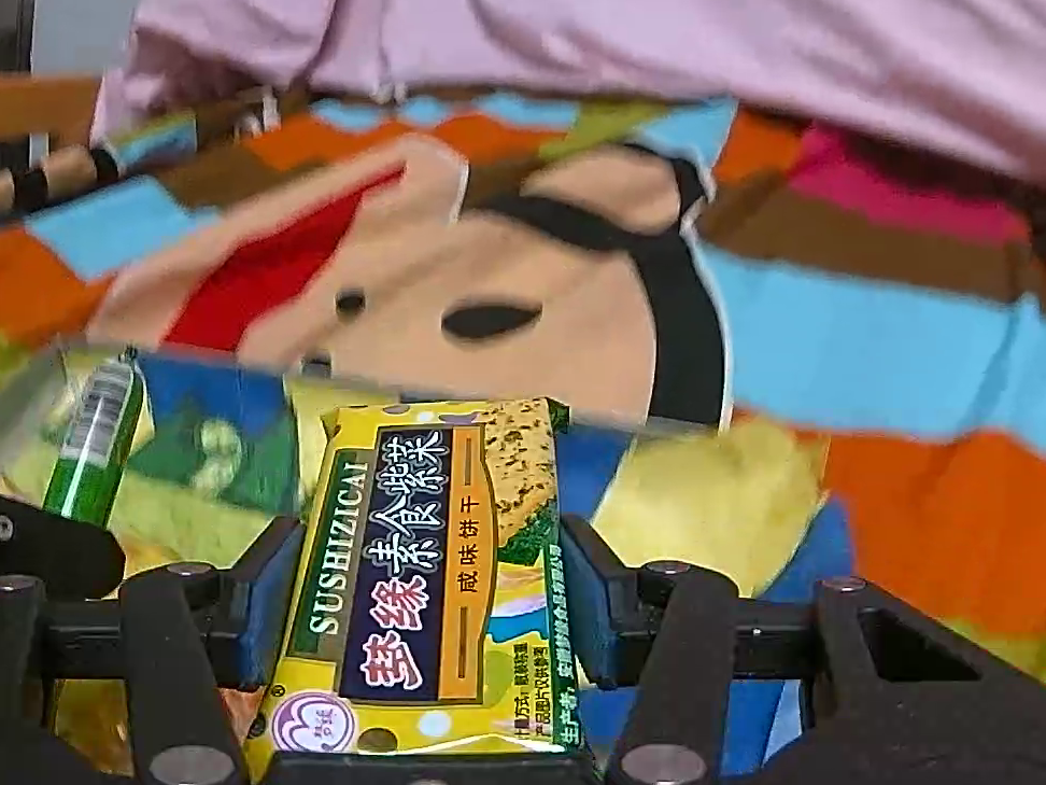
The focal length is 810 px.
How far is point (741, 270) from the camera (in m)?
0.38
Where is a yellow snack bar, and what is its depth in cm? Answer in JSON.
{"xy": [428, 616], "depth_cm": 11.0}
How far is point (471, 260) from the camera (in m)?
0.40
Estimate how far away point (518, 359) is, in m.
0.36
